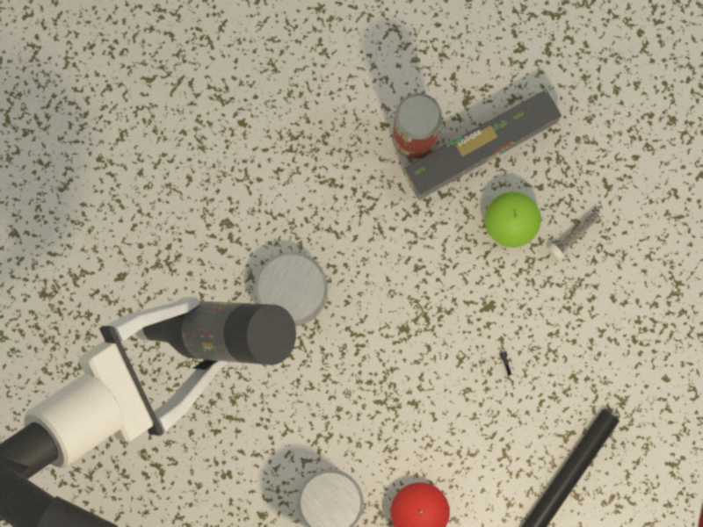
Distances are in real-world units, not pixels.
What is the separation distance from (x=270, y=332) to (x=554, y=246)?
50.5cm

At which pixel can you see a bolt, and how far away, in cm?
(573, 236), 235.8 cm

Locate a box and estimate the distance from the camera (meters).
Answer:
[481,144], 2.343 meters

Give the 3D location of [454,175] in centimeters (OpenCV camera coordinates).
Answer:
(12.0, -10.3, 233.9)

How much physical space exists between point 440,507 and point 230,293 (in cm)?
35.4

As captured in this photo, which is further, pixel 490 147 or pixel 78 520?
pixel 490 147

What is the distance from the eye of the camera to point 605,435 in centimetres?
232.2

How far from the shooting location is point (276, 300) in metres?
2.327

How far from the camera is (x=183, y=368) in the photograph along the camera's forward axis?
2352 millimetres

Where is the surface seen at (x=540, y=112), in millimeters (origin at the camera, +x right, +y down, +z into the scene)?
(222, -176, 2348)

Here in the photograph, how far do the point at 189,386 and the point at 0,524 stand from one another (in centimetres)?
41.5

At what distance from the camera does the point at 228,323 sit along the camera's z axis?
1979 mm

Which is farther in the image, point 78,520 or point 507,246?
point 507,246

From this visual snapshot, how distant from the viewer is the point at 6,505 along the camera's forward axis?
184.1 cm

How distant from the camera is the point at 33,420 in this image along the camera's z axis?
1.937 meters

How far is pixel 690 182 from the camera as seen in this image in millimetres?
2382

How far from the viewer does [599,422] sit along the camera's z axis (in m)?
2.323

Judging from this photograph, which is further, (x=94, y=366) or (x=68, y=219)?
(x=68, y=219)

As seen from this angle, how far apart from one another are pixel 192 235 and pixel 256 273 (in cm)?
8.8
